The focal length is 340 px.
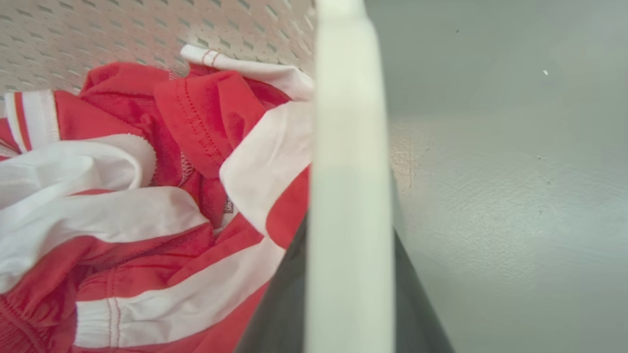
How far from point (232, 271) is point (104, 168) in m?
0.074

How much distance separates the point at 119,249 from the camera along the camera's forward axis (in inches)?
6.40

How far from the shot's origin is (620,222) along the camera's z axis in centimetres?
14.7

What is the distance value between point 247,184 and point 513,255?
0.135 meters

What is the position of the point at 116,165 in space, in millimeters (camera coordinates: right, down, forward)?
(-90, -5, 169)

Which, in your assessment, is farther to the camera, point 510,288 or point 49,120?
point 49,120

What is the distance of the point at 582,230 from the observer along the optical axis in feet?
0.496

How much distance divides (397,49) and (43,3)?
17.1cm

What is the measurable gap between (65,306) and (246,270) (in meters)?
0.082

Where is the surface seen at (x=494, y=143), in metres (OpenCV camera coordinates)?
(0.095, -0.018, 0.170)

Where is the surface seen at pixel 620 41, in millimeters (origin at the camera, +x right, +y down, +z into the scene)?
(156, -70, 156)

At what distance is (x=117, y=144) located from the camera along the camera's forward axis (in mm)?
174

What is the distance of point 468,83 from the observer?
178mm

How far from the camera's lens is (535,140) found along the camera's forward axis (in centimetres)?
16.4

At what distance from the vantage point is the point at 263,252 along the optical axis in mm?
165

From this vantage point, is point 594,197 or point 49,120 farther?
point 49,120

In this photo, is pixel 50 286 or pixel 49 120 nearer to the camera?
pixel 50 286

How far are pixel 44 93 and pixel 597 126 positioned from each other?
28.4 centimetres

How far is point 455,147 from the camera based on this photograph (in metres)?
0.175

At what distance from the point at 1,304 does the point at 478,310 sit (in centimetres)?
20.9

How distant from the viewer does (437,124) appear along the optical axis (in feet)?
0.588
